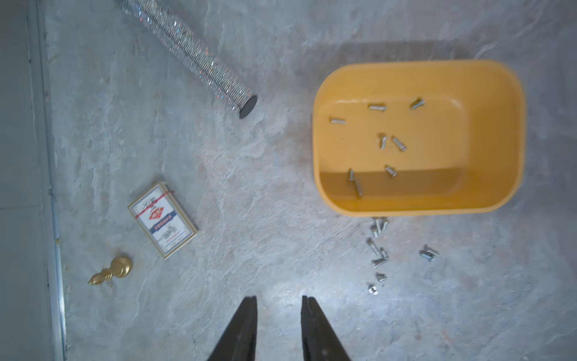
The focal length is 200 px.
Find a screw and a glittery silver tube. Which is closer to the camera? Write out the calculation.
Screw: at (419, 102), depth ≈ 27.9 cm
Glittery silver tube: at (159, 19), depth ≈ 24.7 cm
Comparison: 24.7 < 27.9
Closer to the camera: glittery silver tube
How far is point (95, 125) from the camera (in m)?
0.292
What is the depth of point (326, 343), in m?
0.063
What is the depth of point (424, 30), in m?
0.280
